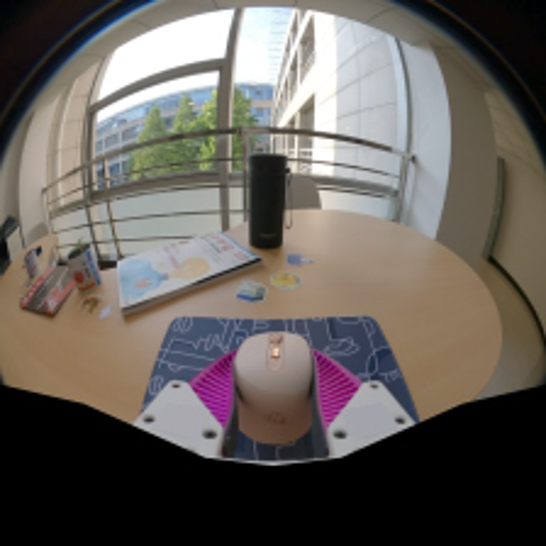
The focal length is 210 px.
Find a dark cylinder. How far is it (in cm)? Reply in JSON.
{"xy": [266, 171], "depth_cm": 40.3}
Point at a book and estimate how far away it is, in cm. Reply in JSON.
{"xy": [149, 276], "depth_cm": 36.1}
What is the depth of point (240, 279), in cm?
38.6
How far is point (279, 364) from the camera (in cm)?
11.8
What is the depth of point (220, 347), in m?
0.25
